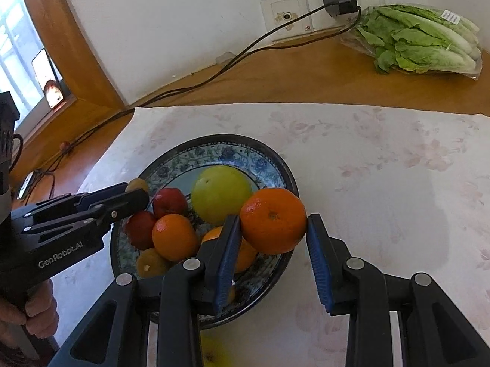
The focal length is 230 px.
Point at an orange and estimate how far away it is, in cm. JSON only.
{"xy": [273, 213], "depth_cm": 11.0}
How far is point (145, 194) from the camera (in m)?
0.17
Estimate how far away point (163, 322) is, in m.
0.05
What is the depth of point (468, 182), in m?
0.14
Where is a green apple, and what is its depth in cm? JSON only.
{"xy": [220, 194], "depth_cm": 14.7}
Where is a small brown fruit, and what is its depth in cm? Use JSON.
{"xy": [137, 185], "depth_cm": 17.3}
